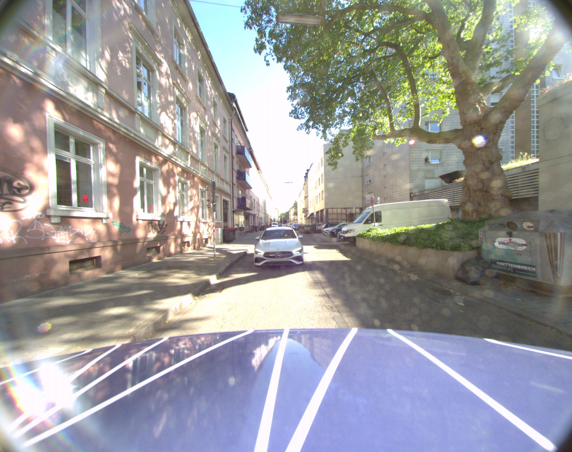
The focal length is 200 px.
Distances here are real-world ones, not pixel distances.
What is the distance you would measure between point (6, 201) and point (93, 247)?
1.89 m

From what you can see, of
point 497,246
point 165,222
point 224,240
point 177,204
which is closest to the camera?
point 497,246

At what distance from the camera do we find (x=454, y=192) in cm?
1497

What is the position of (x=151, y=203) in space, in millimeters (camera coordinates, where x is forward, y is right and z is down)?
(7695, -5206, -940)

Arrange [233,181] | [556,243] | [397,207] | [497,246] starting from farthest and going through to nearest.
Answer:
[233,181] > [397,207] > [497,246] > [556,243]

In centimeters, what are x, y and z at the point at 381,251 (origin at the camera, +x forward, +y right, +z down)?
(890, 415, 100)

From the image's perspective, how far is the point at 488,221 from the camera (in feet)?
25.5

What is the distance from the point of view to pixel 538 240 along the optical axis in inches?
151

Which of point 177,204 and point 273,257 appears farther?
point 177,204

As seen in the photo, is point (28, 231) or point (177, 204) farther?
point (177, 204)

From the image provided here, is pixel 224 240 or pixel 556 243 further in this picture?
pixel 224 240

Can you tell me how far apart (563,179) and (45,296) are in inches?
721

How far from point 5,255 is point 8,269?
250mm

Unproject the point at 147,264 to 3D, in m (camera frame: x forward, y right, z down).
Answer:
(7.03, -4.89, 1.26)

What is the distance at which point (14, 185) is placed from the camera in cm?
363

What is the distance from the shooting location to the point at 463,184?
8.56 metres

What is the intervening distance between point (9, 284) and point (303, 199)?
6577 cm

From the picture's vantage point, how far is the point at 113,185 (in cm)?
577

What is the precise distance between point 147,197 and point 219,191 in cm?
780

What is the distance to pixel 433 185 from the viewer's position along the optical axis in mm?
19931

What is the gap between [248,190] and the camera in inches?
1091

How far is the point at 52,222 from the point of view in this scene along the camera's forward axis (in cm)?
418

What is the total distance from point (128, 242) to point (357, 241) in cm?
1058
